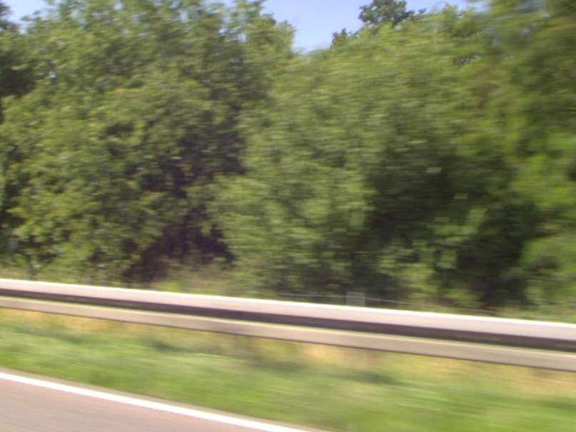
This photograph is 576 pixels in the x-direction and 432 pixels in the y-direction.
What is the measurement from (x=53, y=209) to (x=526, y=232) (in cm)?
1138

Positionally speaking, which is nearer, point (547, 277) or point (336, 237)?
point (336, 237)

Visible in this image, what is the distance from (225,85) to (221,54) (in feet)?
9.28

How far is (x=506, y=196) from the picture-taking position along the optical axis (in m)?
17.3

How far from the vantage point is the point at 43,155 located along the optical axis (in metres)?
20.1

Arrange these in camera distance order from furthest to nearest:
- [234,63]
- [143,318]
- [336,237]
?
[234,63] → [336,237] → [143,318]

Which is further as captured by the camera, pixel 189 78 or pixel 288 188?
pixel 189 78

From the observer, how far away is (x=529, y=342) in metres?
13.3

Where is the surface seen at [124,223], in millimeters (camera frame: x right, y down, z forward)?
(-5186, 213, 21779)

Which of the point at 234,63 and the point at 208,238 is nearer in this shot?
the point at 234,63

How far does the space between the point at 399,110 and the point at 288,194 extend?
9.42 ft

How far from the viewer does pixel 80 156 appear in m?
18.0

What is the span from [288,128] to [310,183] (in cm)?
153

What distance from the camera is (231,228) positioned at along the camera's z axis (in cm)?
1522

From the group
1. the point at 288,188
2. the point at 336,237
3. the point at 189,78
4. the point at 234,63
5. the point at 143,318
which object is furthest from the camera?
the point at 189,78

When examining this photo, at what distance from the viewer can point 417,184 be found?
14.6 meters

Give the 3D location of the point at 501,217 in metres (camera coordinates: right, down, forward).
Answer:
(4.95, 0.03, 16.87)

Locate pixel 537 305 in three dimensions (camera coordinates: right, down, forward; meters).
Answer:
(5.24, 1.81, 15.36)

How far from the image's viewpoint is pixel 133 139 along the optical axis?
19.0 meters

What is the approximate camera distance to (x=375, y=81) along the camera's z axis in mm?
15044

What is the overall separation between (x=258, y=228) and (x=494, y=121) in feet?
28.8

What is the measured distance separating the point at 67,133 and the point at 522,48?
11134 mm

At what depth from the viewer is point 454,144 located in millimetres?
15440
